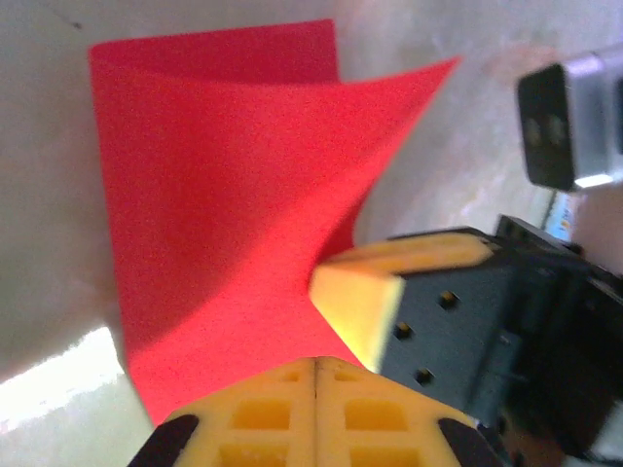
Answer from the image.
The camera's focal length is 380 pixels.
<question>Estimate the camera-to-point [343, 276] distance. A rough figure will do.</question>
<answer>134 millimeters</answer>
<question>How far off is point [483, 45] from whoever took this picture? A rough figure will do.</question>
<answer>210 millimeters</answer>
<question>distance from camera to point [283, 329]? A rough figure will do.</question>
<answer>146 millimeters</answer>
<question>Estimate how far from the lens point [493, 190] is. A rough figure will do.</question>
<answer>274 millimeters</answer>
